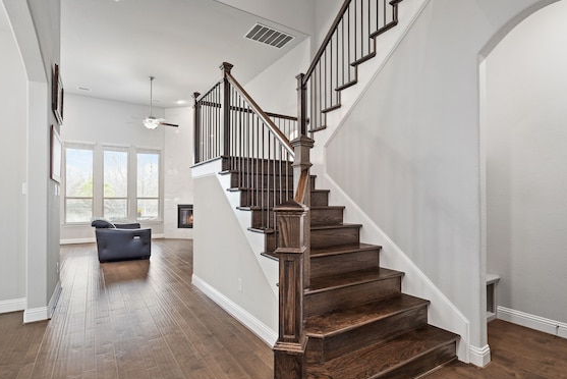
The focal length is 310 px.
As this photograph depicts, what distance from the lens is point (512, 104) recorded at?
293 centimetres

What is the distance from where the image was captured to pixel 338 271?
2654mm

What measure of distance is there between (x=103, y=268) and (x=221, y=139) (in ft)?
11.0

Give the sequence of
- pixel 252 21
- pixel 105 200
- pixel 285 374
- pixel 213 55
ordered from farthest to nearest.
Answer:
pixel 105 200 → pixel 213 55 → pixel 252 21 → pixel 285 374

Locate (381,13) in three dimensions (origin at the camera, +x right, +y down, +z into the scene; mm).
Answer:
(1221, -2183, 3815)

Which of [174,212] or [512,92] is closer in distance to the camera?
[512,92]

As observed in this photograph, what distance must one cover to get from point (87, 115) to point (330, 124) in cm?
779

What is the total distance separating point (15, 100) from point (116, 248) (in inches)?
120

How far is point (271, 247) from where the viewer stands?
104 inches

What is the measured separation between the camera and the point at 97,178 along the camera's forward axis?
871 cm

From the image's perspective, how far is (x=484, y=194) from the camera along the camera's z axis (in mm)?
2232

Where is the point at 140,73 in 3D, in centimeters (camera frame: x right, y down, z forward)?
(-313, -254, 696)

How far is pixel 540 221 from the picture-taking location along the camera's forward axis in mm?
2730

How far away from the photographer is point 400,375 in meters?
1.92

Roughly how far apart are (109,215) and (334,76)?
753 centimetres

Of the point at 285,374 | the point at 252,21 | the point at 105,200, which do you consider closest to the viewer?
the point at 285,374

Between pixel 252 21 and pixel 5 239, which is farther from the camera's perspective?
pixel 252 21

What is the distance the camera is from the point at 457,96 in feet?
7.75

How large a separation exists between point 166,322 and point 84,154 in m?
7.40

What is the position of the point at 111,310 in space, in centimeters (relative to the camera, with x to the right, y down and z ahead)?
(-184, 129, 336)

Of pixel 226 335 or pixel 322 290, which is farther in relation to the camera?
pixel 226 335

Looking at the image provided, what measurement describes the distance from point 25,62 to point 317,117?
327cm

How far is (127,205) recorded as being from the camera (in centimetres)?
907
